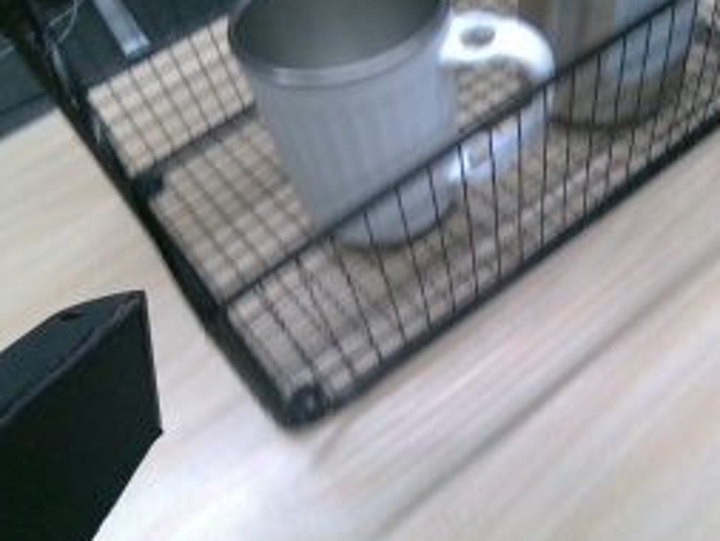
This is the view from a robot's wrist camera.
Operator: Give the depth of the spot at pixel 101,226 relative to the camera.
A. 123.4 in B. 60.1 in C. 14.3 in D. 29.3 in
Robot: C
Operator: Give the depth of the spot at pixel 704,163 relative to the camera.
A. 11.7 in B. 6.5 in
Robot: A
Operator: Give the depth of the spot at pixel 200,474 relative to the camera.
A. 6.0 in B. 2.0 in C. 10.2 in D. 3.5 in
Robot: C
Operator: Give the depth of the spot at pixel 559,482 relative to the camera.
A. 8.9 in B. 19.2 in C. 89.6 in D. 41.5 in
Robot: A
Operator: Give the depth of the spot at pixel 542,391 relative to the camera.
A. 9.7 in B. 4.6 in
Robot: A
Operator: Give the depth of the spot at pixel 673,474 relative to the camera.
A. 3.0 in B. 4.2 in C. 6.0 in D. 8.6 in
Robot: D
